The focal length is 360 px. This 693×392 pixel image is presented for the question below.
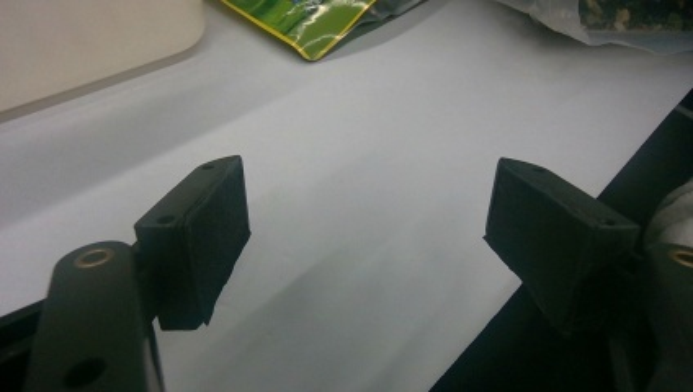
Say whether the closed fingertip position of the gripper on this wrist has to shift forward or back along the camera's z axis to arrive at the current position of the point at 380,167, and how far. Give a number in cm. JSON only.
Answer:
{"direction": "forward", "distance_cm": 4.5}

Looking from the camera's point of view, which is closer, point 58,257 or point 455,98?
point 58,257

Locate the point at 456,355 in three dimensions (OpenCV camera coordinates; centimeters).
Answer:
(3.5, 5.0, 11.1)

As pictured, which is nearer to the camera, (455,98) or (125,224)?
(125,224)

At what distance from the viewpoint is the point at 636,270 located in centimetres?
7.0

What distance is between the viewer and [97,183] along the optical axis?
0.138m

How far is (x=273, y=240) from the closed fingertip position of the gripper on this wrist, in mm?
43

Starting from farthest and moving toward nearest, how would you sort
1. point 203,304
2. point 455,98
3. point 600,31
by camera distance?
point 600,31 > point 455,98 > point 203,304

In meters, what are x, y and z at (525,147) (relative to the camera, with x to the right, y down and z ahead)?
(0.084, -0.023, 0.166)

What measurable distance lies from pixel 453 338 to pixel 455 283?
19 mm

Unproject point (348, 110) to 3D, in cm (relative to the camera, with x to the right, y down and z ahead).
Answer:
(0.1, -4.2, 17.3)

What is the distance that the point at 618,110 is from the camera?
188mm

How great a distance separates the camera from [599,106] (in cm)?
18.8

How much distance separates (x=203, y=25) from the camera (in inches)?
7.31

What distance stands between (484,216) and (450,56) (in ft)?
0.361

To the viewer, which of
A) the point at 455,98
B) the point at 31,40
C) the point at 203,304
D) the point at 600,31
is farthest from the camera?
the point at 600,31

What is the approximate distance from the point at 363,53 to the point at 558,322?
168mm

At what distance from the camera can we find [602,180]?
15.8 centimetres

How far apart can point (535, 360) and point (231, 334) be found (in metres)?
0.096

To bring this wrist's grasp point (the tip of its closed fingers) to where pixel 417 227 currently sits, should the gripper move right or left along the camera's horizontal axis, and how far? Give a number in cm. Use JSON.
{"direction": "right", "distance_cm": 2.3}

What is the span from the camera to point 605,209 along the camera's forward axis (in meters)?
0.075

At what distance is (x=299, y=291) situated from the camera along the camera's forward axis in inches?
4.68

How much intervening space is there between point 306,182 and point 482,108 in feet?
0.330

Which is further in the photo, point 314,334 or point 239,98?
point 239,98

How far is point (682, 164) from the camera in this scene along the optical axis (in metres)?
0.171

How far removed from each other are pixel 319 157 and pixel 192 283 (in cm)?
9.0

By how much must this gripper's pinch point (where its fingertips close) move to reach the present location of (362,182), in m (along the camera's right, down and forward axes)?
(0.002, -0.001, 0.040)
